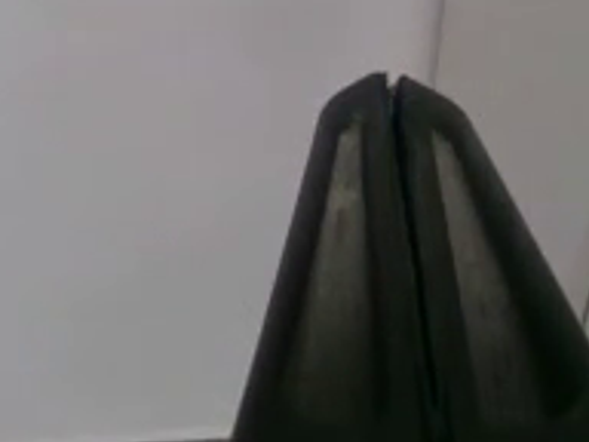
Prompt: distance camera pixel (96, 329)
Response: about 83.1 centimetres

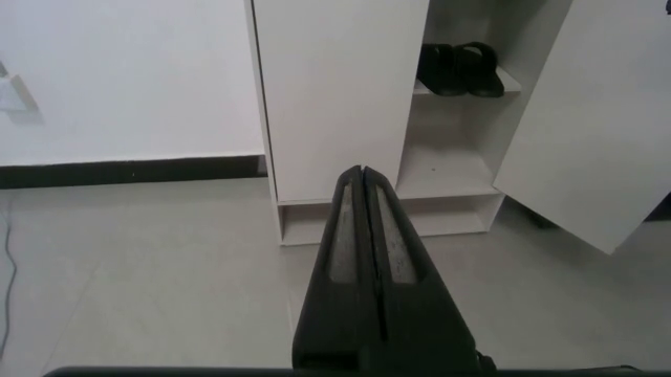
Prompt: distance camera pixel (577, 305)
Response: about 70.4 centimetres

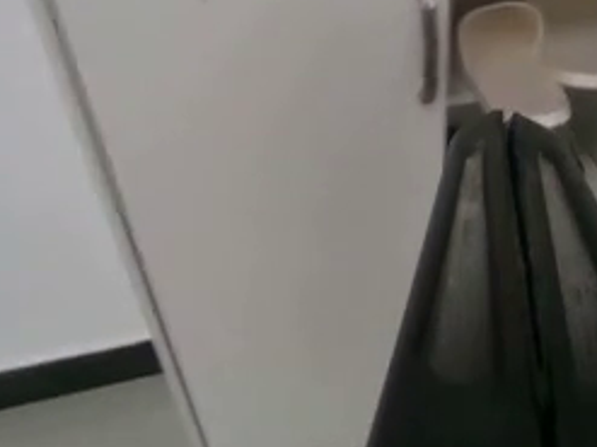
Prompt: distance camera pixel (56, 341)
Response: about 106.3 centimetres

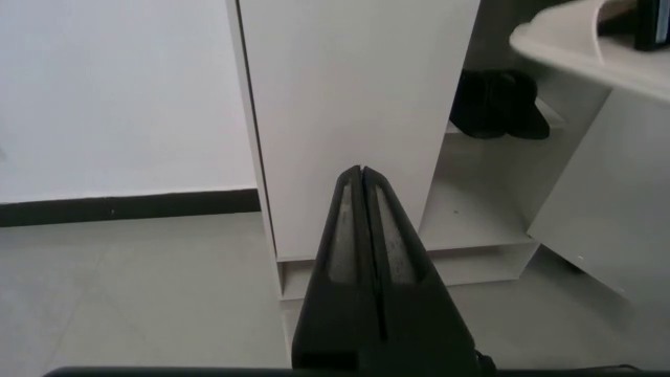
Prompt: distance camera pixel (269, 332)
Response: about 62.8 centimetres

